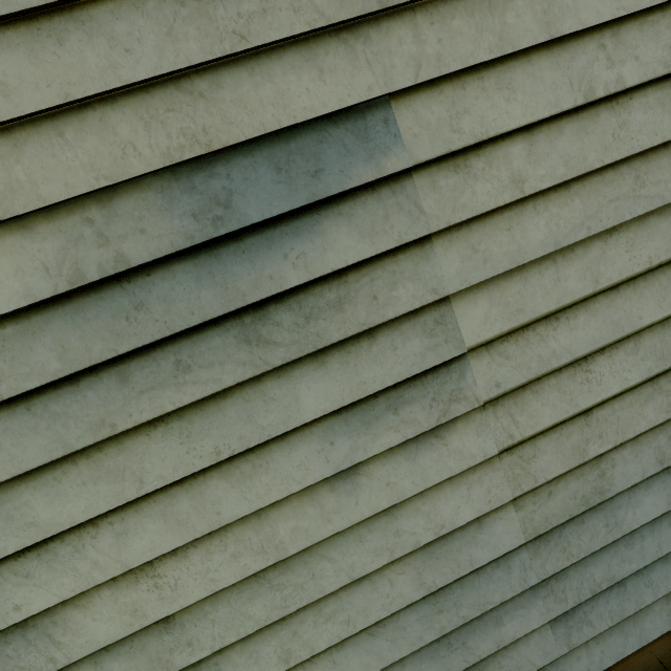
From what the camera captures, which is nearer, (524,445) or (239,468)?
(239,468)

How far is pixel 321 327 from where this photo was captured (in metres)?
1.26

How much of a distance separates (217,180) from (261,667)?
195 cm

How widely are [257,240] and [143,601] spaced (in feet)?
4.71

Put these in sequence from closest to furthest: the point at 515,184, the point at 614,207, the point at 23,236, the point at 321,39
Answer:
the point at 23,236 → the point at 321,39 → the point at 515,184 → the point at 614,207

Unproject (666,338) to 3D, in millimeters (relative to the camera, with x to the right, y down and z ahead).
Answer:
(1554, 12, 1576)

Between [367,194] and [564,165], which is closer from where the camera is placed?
[367,194]

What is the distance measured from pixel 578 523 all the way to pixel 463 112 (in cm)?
193

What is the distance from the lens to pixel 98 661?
51.0 inches

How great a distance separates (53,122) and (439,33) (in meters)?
1.31

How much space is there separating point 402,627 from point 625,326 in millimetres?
1704

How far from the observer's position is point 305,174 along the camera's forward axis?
117cm

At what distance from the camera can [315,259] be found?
4.00 ft

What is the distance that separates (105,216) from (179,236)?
0.23 m

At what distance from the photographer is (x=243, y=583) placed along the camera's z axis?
1363mm

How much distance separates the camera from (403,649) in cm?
155

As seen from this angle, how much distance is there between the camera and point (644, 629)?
1835 millimetres

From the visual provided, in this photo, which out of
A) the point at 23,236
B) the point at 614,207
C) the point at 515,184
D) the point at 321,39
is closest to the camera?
the point at 23,236

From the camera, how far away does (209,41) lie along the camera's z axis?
1.06m

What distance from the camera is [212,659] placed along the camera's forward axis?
1.39 m

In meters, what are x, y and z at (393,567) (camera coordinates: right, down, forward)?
(0.26, 1.03, 1.49)

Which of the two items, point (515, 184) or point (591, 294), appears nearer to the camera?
point (515, 184)

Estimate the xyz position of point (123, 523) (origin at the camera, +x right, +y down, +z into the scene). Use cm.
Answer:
(-78, 69, 124)
